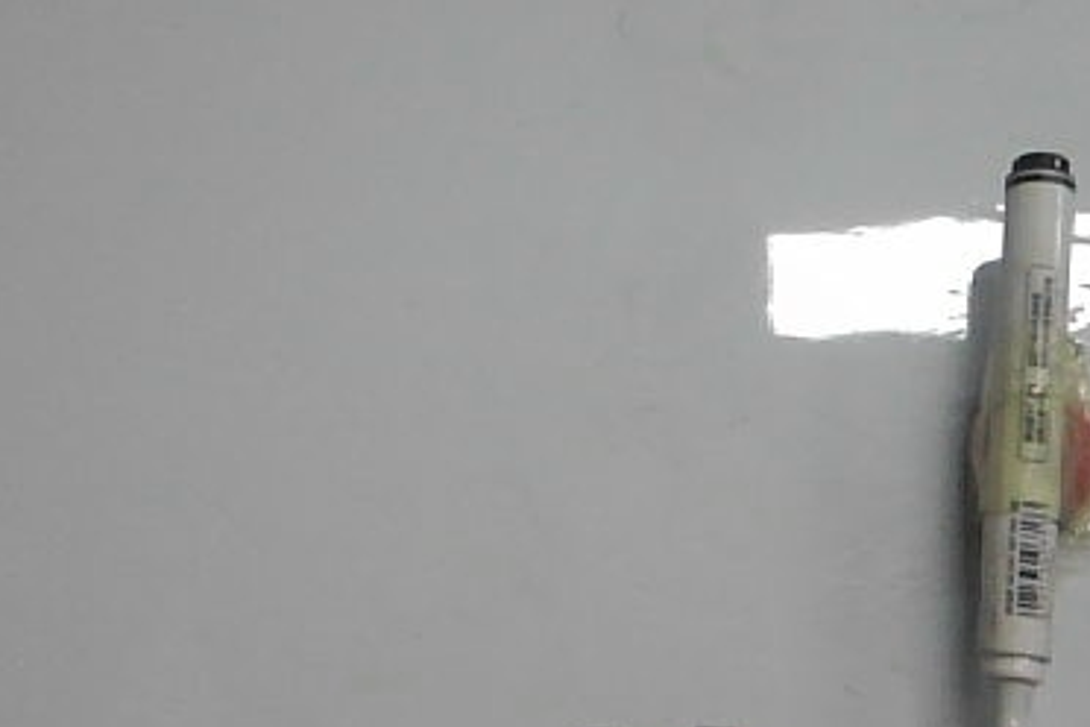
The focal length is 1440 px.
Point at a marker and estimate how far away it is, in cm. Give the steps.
Location: (1024, 379)
Edge pixels: (977, 471), (1059, 474)
Apparent size = sqrt((1059 - 977)**2 + (474 - 471)**2) = 82 px
Physical size ~ 1.8 cm
Depth = focal length * physical size / apparent size = 1440 * 1.8 / 82 = 31.6 cm
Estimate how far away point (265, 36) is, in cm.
38.4
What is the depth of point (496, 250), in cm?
36.1
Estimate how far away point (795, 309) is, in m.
0.355
